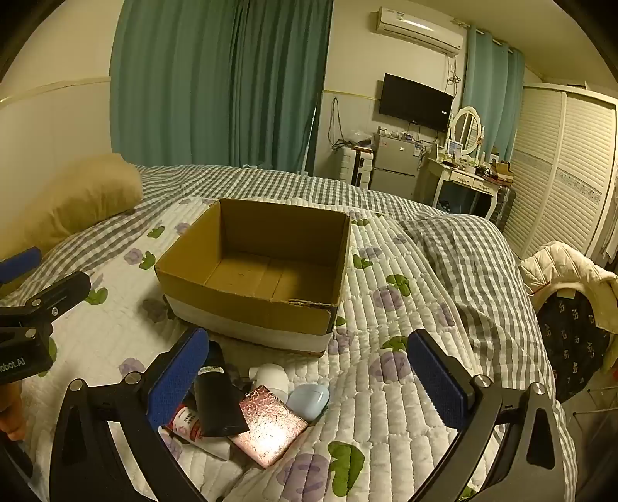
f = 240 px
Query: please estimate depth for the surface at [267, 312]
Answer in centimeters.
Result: 23.6 cm
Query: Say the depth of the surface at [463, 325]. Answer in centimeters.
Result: 24.3 cm
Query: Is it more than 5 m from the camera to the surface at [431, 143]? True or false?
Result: false
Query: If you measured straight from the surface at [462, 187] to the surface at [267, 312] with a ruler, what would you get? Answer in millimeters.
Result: 2649 mm
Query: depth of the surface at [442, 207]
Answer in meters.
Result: 2.060 m
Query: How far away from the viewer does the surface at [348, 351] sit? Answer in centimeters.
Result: 30.1 cm
